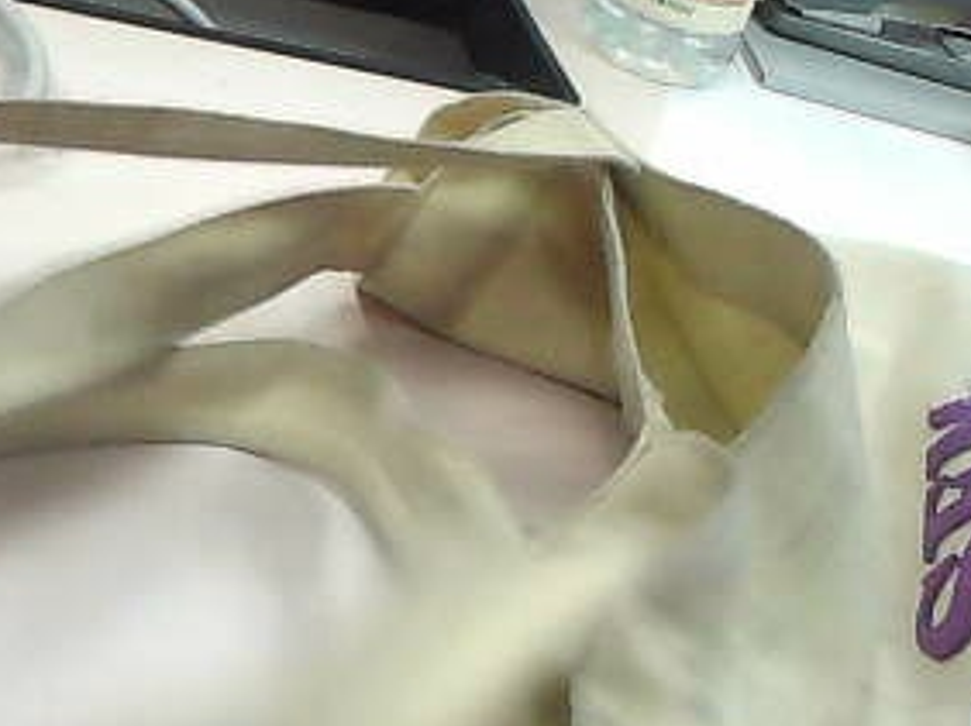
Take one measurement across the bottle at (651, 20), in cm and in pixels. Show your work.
True size ~ 6.2 cm
Opposite edges: (590, 20), (748, 20)
Size in the image = 748 - 590 = 158 px
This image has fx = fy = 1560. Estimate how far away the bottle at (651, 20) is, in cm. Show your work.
Depth = focal length * true size / size in the image = 1560 * 6.2 / 158 = 61.2 cm
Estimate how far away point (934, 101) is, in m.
0.682
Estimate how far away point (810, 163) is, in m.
0.595
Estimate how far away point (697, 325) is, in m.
0.372
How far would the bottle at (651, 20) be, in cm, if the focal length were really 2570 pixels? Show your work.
Depth = focal length * true size / size in the image = 2570 * 6.2 / 158 = 100.8 cm
